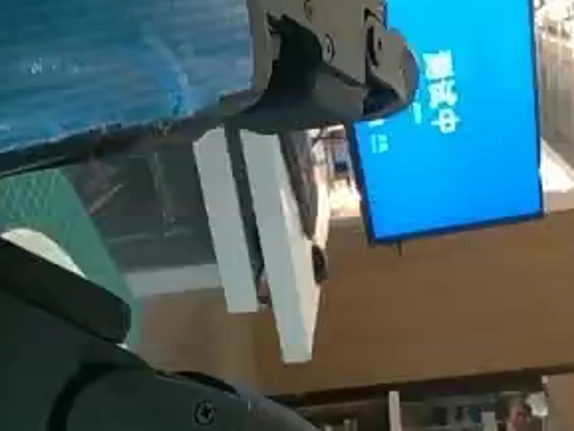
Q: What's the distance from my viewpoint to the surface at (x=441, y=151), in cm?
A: Approximately 148.3 cm.
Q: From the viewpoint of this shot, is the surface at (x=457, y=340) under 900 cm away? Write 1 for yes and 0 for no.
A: 1
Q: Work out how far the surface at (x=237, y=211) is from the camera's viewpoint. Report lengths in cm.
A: 139.1 cm or so.
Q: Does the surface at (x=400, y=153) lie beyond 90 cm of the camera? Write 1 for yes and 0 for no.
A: 1
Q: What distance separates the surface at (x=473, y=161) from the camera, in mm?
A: 1470 mm or so.
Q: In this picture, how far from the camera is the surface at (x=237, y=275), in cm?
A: About 144.0 cm.
